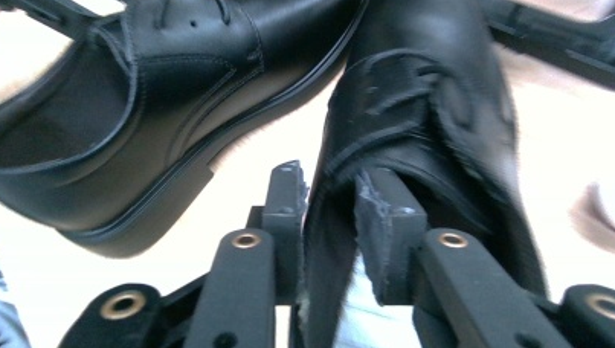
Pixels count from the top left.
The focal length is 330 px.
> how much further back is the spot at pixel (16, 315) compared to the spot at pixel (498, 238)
about 12.2 cm
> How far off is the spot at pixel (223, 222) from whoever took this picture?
about 21.6 cm
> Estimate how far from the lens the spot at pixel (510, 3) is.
about 22.9 cm
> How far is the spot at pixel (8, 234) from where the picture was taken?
about 24.7 cm
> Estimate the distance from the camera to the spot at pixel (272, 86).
about 21.3 cm
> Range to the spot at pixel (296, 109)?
about 24.2 cm
